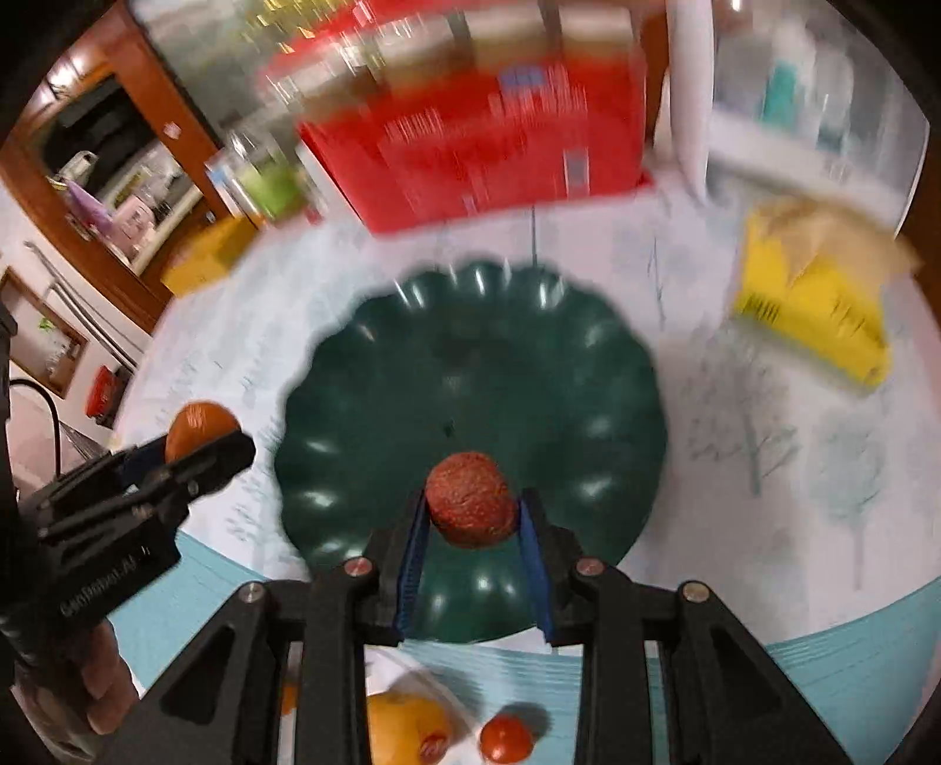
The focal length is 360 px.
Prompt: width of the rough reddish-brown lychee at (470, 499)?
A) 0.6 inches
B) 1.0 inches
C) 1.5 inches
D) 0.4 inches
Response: B

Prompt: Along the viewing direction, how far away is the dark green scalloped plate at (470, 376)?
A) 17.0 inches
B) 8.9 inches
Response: B

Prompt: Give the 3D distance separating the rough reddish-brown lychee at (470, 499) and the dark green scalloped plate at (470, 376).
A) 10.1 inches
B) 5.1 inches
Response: B

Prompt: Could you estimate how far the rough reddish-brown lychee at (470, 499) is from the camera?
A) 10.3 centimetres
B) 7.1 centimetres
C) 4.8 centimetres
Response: A

